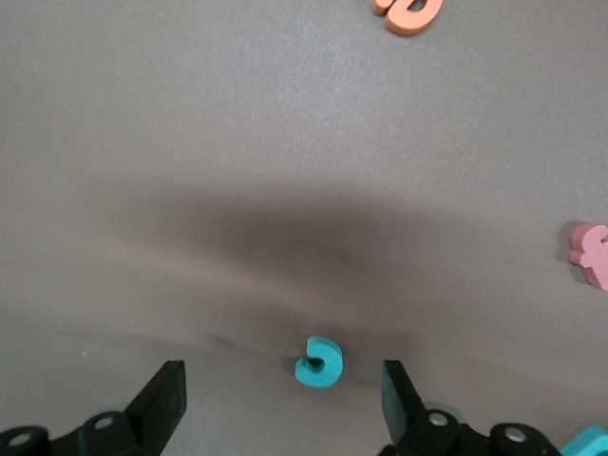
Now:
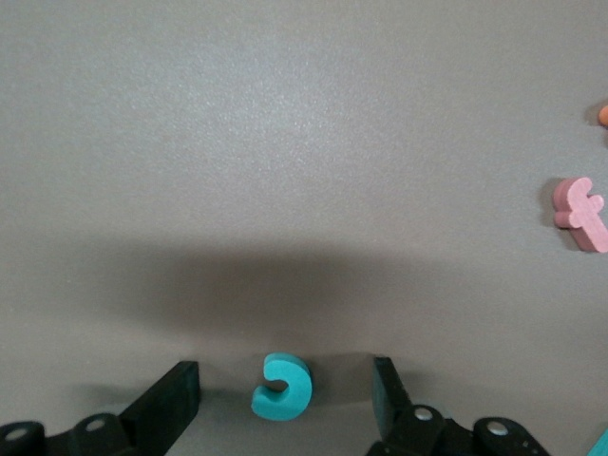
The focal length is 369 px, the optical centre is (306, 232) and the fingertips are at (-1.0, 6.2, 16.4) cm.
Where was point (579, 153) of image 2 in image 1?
[604, 201]
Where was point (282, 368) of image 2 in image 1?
[321, 349]
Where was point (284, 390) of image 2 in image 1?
[321, 365]
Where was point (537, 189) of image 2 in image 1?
[557, 228]
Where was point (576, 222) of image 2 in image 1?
[586, 263]
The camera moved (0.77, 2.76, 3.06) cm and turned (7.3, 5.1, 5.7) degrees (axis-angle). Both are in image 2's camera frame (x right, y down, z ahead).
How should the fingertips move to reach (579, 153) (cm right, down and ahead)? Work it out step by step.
Same point in image 1: (604, 201)
Lens distortion: small
Without the rotation = (604, 201) rotated by (-7.3, -5.1, -5.7) degrees = (550, 223)
Parallax in y = 223 − 153 = 70 px
Pixels from centre = 223 − 232 = -9 px
Depth = (focal length × move down − pixels from centre × move ahead) ÷ parallax = (369 × 2.76 − (-9) × 3.06) ÷ 70 = (1018.44 − (-27.54)) ÷ 70 = 1045.98 ÷ 70 = 14.9 cm
Right of the camera = (x − centre x) × depth ÷ focal length = (579 − 306) × 14.9 ÷ 369 = 11.0 cm
Down from the camera = (y − centre y) × depth ÷ focal length = (153 − 232) × 14.9 ÷ 369 = -3.2 cm
From the fingertips = (right, down, depth) − fingertips = (11.0, -3.2, 14.9) − (-1.0, 6.2, 16.4) = (12.0, -9.4, -1.5) cm
Is that point where the fingertips would close? no
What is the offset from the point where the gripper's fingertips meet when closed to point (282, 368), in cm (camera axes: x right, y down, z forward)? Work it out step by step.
Same point in image 1: (321, 349)
Lens distortion: small
Without the rotation = (321, 349) rotated by (-7.3, -5.1, -5.7) degrees = (303, 402)
Parallax in y = 402 − 368 = 34 px
Pixels from centre = 402 − 232 = 170 px
Depth = (focal length × move down − pixels from centre × move ahead) ÷ parallax = (369 × 2.76 − 170 × 3.06) ÷ 34 = (1018.44 − 520.2) ÷ 34 = 498.24 ÷ 34 = 14.7 cm
Right of the camera = (x − centre x) × depth ÷ focal length = (282 − 306) × 14.7 ÷ 369 = -1.0 cm
Down from the camera = (y − centre y) × depth ÷ focal length = (368 − 232) × 14.7 ÷ 369 = 5.4 cm
From the fingertips = (right, down, depth) − fingertips = (-1.0, 5.4, 14.7) − (-1.0, 6.2, 16.4) = (0.0, -0.8, -1.7) cm
Is that point where the fingertips would close? yes
